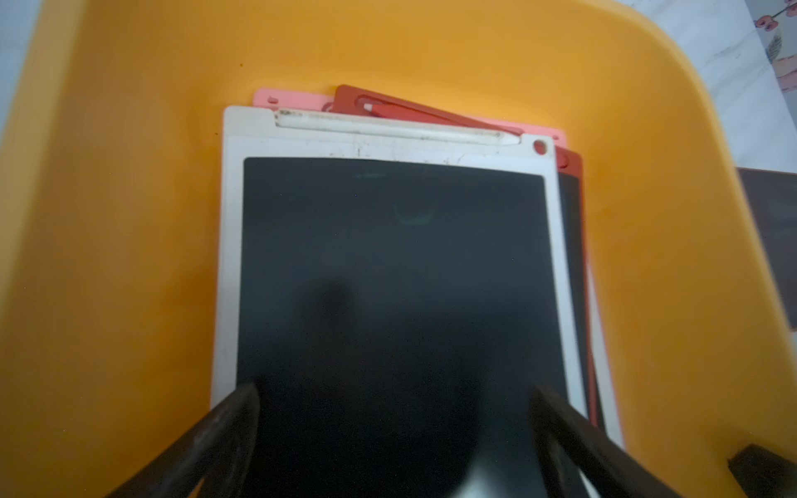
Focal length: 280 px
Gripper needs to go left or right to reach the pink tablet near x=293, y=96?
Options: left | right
left

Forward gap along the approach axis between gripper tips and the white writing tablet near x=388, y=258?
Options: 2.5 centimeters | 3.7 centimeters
3.7 centimeters

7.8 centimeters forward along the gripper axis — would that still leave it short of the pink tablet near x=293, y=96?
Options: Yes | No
Yes

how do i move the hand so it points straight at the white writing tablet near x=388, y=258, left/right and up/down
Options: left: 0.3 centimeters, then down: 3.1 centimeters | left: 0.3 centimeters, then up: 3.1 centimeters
left: 0.3 centimeters, then up: 3.1 centimeters

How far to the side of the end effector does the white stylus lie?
right: 0.1 centimeters

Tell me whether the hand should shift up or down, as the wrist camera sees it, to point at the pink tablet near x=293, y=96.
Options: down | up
up

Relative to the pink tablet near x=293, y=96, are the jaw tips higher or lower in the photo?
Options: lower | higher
lower

